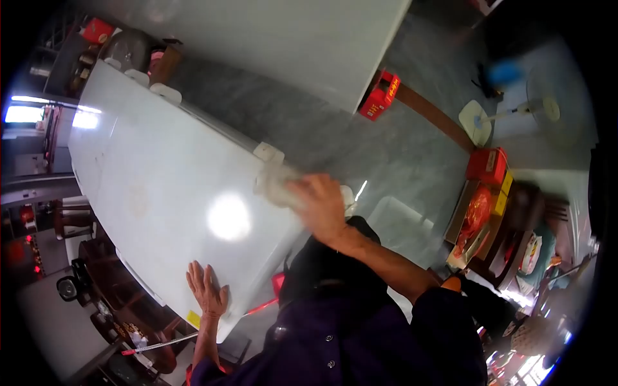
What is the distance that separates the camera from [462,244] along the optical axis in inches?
39.53

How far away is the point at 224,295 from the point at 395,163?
4.111ft

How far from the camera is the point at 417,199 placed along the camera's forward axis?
4.326 feet

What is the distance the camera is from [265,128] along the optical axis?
4.027 ft

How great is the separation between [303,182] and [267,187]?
72 mm

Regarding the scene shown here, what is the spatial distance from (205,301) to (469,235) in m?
1.54

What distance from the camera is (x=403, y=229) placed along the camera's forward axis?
4.472 ft

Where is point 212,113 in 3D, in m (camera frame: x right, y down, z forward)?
(-0.663, -0.594, 1.288)

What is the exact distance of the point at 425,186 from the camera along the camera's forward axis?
4.143 ft

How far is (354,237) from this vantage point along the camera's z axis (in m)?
0.36

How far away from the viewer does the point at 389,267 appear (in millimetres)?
331

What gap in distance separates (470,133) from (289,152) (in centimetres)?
142.9

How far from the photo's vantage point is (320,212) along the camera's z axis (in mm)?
350

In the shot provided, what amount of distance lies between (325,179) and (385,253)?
18.6cm

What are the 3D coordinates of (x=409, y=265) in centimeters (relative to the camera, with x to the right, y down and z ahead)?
(21.4, 14.4, 33.2)

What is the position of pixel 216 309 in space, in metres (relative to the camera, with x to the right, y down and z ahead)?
(-0.232, 0.320, 0.438)

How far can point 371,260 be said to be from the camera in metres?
0.34
